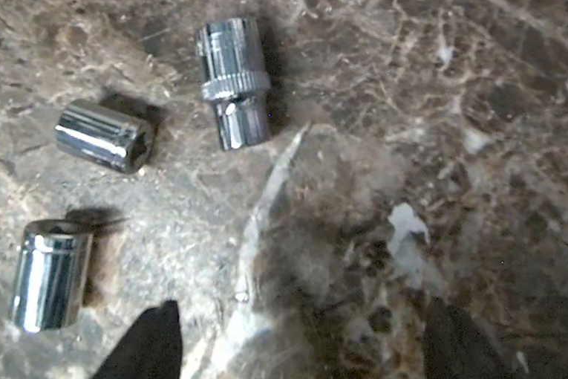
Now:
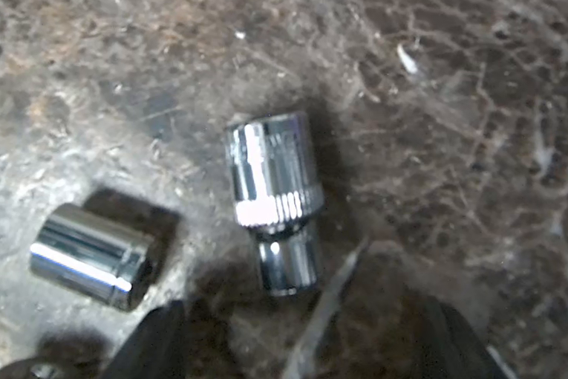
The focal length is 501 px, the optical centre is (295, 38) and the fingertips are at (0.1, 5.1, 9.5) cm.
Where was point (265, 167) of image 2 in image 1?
[223, 54]
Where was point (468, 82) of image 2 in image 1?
out of view
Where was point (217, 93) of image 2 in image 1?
[195, 18]
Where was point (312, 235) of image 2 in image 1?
[259, 104]
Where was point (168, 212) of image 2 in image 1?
[159, 108]
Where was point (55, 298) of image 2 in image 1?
[76, 176]
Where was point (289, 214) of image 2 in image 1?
[241, 88]
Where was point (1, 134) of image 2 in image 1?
[37, 57]
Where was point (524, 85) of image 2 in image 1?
out of view
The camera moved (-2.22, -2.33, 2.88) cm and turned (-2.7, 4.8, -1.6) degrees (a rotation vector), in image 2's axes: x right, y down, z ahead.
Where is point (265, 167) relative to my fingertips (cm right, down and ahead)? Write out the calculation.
Same point in image 1: (223, 54)
Lens distortion: small
Corrected for the turn = (223, 54) rotated by (2.7, -4.8, 1.6) degrees = (179, 28)
Parallax in y = 28 - 167 = -139 px
Pixels from centre = 28 - 38 = -10 px
Depth = (focal length * move down - pixels from centre * move ahead) / parallax = (501 * (-2.33) - (-10) * 2.88) / (-139) = (-1167.33 - (-28.8)) / (-139) = -1138.53 / (-139) = 8.2 cm
Right of the camera = (x - centre x) * depth / focal length = (265 - 295) * 8.2 / 501 = -0.5 cm
Down from the camera = (y - centre y) * depth / focal length = (167 - 38) * 8.2 / 501 = 2.1 cm
Offset = (right, down, depth) - fingertips = (-0.5, 2.1, 8.2) - (0.1, 5.1, 9.5) = (-0.6, -3.0, -1.3) cm
Between the fingers? no
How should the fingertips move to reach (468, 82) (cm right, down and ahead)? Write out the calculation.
Same point in image 1: out of view, so can't triangulate
Depth ~ 10.2 cm
Right of the camera = (x - centre x) * depth / focal length = (468 - 295) * 10.2 / 501 = 3.5 cm
Down from the camera = (y - centre y) * depth / focal length = (82 - 38) * 10.2 / 501 = 0.9 cm
Offset = (right, down, depth) - fingertips = (3.5, 0.9, 10.2) - (0.1, 5.1, 9.5) = (3.4, -4.2, 0.7) cm
Between the fingers? no
